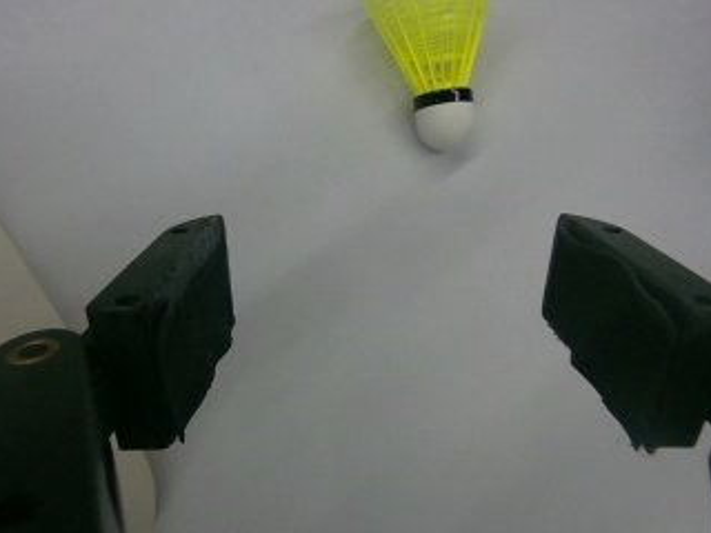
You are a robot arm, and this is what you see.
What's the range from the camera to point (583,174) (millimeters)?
230
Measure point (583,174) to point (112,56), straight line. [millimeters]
228
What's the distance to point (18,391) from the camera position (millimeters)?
62
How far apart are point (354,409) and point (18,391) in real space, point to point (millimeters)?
149
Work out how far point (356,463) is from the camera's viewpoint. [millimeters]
194
